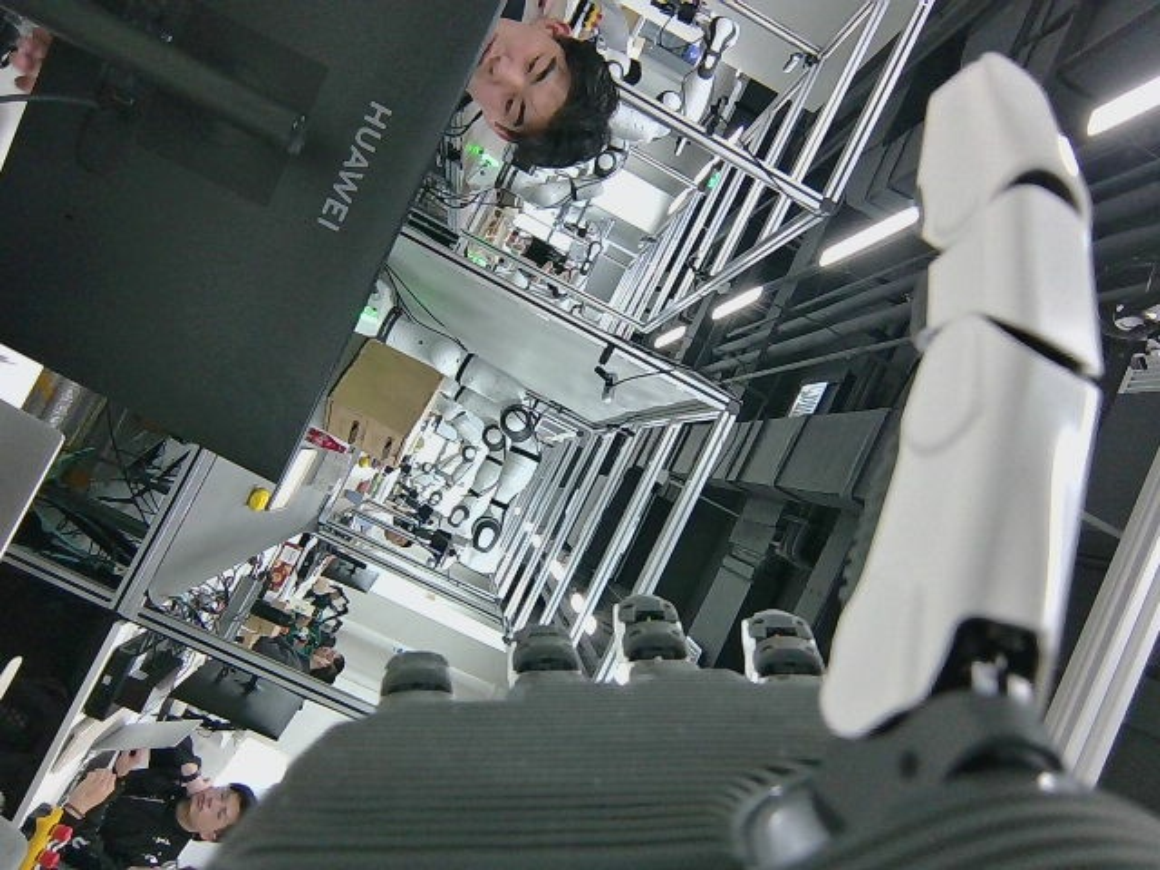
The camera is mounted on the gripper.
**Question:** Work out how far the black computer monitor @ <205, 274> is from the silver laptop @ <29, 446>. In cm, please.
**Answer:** approx. 25.8 centimeters

